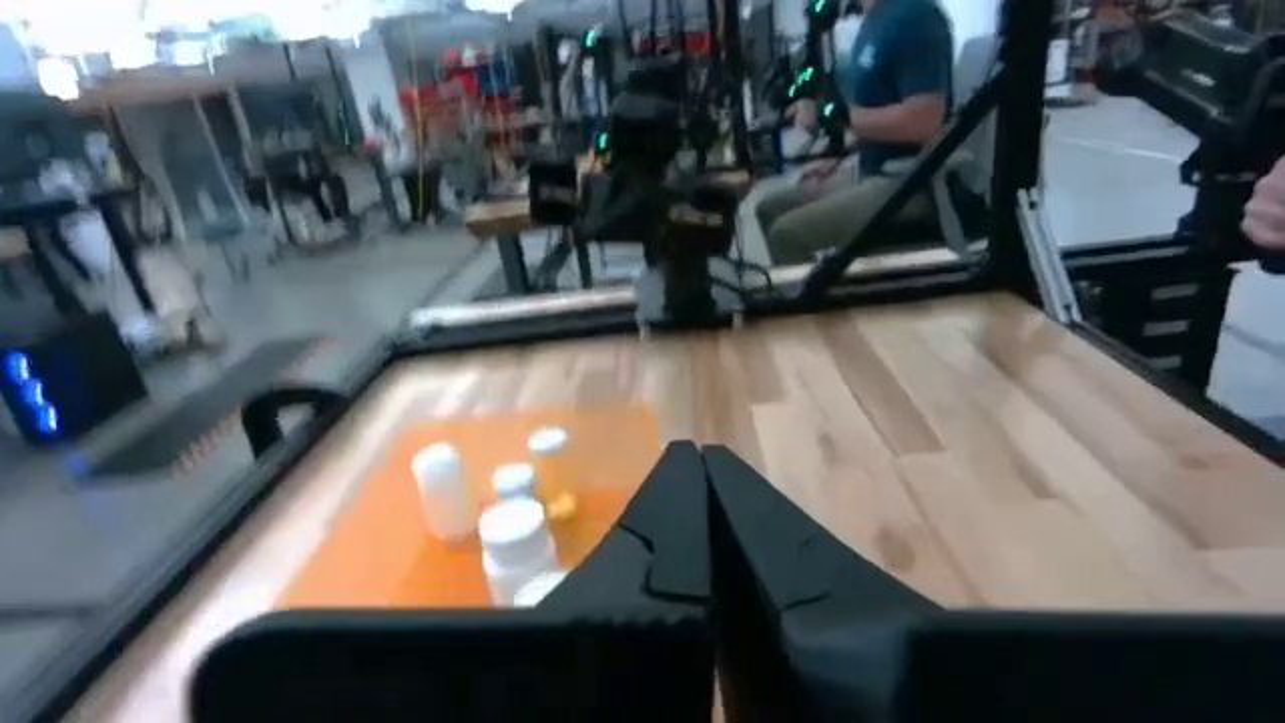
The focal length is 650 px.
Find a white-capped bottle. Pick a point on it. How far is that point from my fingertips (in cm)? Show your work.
Where the fingertips would meet: at (708, 481), depth ~ 11.0 cm
White-capped bottle: at (519, 555), depth ~ 33.8 cm
Forward = object depth - fingertip depth = 33.8 - 11.0 = 22.8 cm
Right of the fingertips ~ -7.7 cm
Down from the fingertips ~ 7.8 cm
Distance = sqrt(forward**2 + right**2 + down**2) = sqrt(22.8**2 + (-7.7)**2 + 7.8**2) = 25.3 cm
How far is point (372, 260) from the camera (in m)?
4.631
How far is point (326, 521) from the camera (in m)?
0.501
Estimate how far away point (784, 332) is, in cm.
71.7
